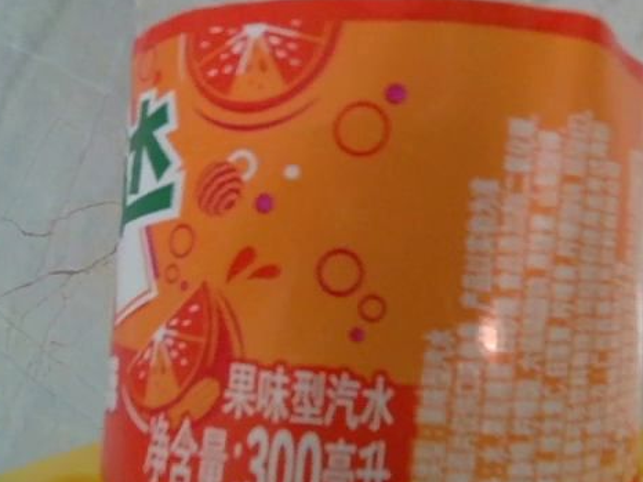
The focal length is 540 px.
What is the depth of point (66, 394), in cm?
10.4
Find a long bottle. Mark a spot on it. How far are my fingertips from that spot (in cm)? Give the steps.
Where the fingertips would meet: at (376, 437), depth ≈ 9.3 cm
Long bottle: at (374, 361), depth ≈ 4.9 cm
Ahead = object depth − fingertip depth = 4.9 − 9.3 = -4.4 cm
Right of the fingertips ≈ -0.1 cm
Down from the fingertips ≈ -2.4 cm
Distance = √(ahead² + right² + down²) = √((-4.4)² + (-0.1)² + (-2.4)²) = 5.0 cm
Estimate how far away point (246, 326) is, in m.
0.050
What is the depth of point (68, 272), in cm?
10.2
